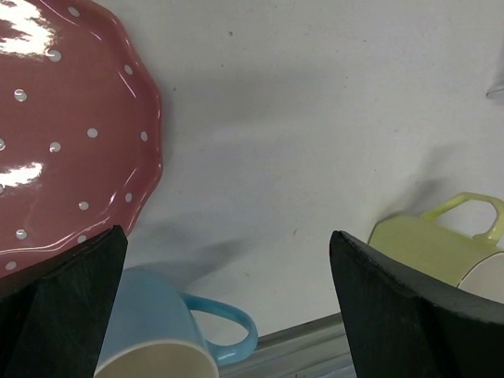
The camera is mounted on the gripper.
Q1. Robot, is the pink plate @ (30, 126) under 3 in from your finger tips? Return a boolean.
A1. false

